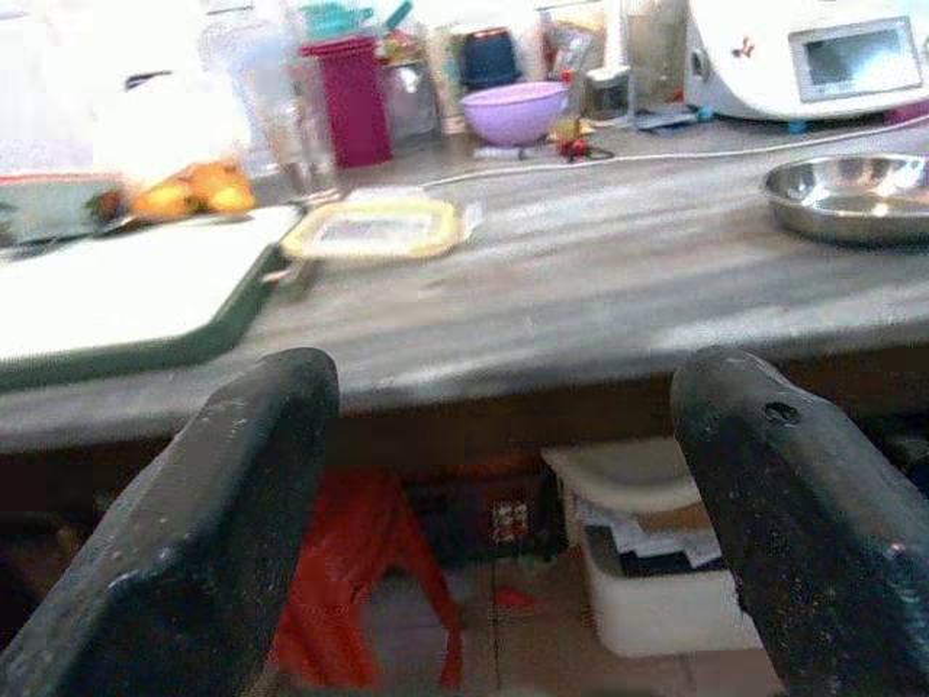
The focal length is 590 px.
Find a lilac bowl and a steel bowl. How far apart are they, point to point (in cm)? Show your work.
Lilac bowl: at (511, 115), depth ≈ 72.1 cm
Steel bowl: at (857, 199), depth ≈ 40.6 cm
Offset across the image ≈ 28.3 cm
Depth offset = 72.1 − 40.6 = 31.5 cm
Distance = √(offset across the image² + depth offset²) = √(28.3² + 31.5²) = 42.3 cm
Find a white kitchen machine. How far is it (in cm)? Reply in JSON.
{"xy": [765, 58], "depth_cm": 62.5}
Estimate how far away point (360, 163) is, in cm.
79.7
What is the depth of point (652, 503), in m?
0.77
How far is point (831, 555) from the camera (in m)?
0.06
